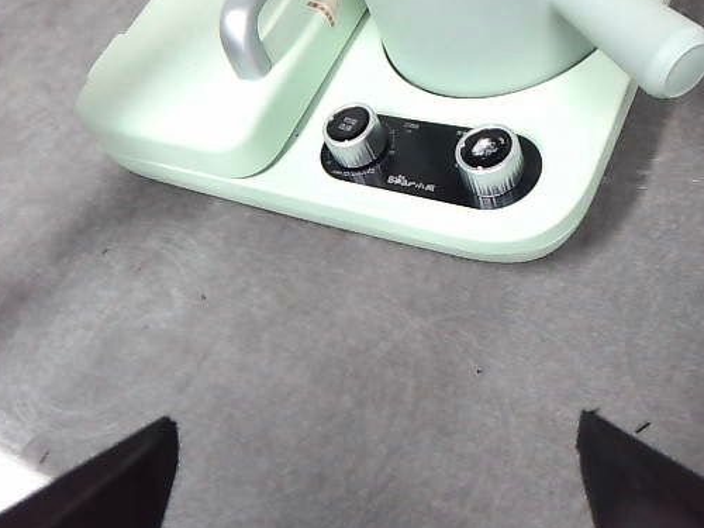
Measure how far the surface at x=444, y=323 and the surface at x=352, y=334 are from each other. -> I get 0.057m.
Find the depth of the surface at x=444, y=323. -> 0.366m.
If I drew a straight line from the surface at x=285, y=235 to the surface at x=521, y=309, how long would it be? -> Looks like 0.174m.
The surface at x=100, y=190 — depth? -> Somewhere near 0.537m.
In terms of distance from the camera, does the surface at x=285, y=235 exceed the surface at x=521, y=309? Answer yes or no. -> yes
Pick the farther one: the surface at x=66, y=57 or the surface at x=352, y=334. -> The surface at x=66, y=57 is farther.
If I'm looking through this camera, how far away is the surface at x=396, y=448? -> Close to 0.338m.
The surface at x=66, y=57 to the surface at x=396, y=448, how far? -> approx 0.545m
